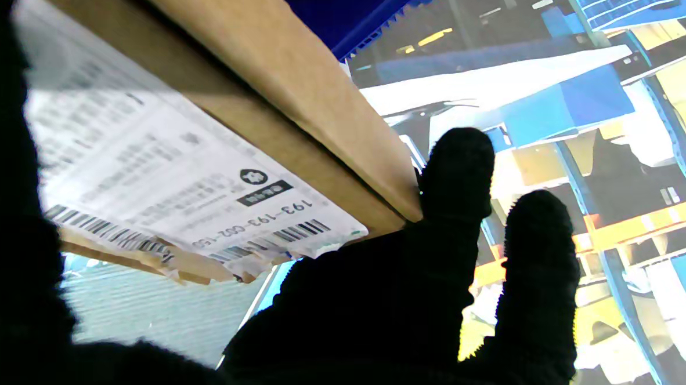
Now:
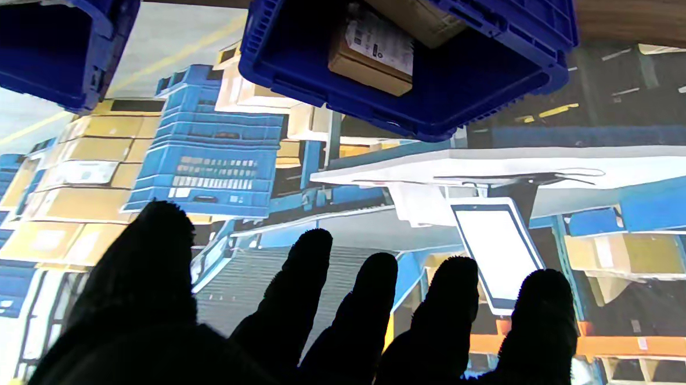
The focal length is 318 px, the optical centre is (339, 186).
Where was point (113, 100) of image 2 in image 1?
out of view
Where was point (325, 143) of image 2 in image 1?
hidden
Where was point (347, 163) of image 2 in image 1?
hidden
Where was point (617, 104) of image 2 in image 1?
[486, 25]
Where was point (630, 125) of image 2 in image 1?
[500, 44]
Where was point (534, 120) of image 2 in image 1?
[414, 49]
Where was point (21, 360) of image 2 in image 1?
out of view
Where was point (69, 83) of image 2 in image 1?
out of view
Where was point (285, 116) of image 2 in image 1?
hidden
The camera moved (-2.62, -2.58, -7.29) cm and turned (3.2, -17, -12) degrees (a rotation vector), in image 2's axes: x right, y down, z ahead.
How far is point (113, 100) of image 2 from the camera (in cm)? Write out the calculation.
Match in image 1: out of view, so can't triangulate
Depth by eye: about 48.4 cm
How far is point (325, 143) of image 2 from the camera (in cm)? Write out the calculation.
Match in image 1: hidden, so can't triangulate
Depth by eye: about 43.1 cm
